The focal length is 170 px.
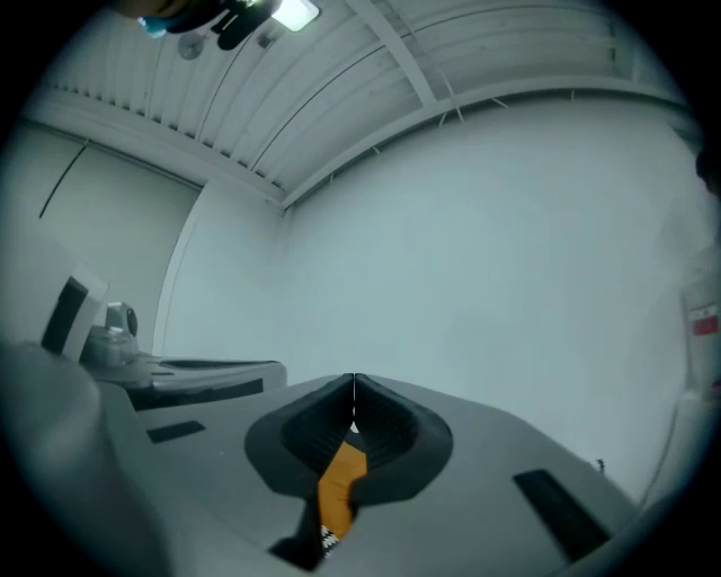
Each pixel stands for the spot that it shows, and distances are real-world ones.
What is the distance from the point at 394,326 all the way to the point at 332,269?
61.2 centimetres

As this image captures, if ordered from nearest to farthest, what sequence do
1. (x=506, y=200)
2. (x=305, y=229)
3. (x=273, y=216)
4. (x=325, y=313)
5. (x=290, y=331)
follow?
(x=506, y=200), (x=325, y=313), (x=290, y=331), (x=305, y=229), (x=273, y=216)

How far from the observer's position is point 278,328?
1.43m

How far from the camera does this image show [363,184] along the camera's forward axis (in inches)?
49.77

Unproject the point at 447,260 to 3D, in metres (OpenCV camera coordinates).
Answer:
(0.409, -0.137, 0.721)

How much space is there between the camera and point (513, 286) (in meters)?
0.53

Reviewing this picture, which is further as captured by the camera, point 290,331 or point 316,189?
point 316,189

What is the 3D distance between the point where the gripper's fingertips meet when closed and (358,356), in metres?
0.83

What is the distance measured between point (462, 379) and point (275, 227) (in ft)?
7.26

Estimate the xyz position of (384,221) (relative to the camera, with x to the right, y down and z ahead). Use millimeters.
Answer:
(165, -435, 1016)

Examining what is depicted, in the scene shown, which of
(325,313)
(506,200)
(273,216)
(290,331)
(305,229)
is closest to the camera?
(506,200)

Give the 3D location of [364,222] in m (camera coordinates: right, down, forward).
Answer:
(0.042, -0.471, 1.128)

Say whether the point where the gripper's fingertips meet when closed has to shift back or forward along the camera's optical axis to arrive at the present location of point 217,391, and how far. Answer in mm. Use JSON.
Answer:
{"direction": "back", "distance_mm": 33}

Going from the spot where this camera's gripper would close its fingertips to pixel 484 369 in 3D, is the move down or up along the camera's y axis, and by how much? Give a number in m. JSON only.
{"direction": "down", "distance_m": 0.238}

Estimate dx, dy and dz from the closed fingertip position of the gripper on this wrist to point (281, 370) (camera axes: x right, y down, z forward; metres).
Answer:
(-0.058, 0.014, 0.022)

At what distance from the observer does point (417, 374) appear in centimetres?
66.9

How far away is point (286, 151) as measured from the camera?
139.4 centimetres

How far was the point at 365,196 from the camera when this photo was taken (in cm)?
120.2

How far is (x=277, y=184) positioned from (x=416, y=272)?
2.05 metres

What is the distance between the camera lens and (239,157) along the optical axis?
1.38 metres

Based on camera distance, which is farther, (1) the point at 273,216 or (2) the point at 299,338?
(1) the point at 273,216

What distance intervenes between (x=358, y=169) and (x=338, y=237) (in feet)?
2.41

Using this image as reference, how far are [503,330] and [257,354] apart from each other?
1916mm

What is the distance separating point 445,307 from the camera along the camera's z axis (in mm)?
679

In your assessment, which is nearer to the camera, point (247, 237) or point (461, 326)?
point (461, 326)

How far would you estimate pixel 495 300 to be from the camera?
559 mm

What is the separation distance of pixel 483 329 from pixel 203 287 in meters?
2.02
